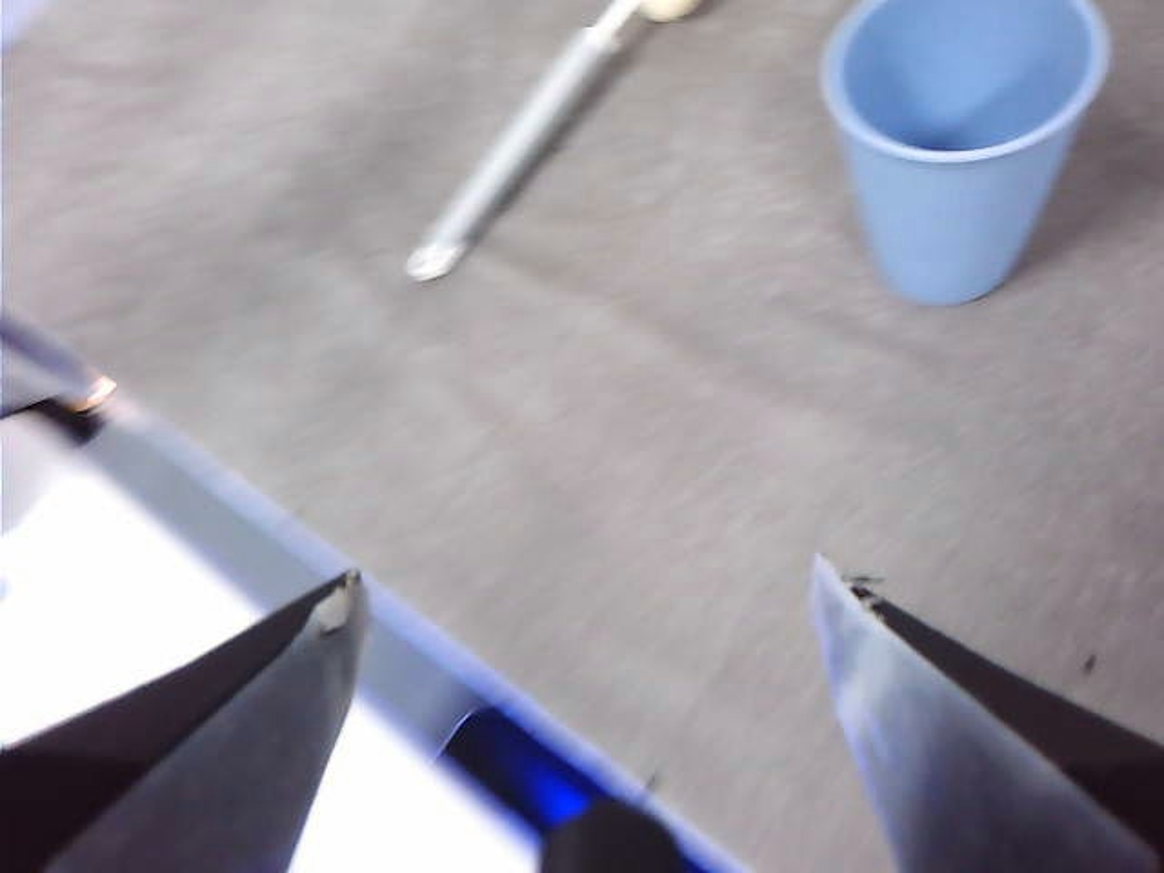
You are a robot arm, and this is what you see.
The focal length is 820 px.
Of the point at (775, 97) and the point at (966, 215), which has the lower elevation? It's the point at (775, 97).
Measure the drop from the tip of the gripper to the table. The drop is 0.205 m.
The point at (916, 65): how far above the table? It's 0.078 m up.
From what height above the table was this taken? It's 0.332 m up.
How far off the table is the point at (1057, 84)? It's 0.090 m up.
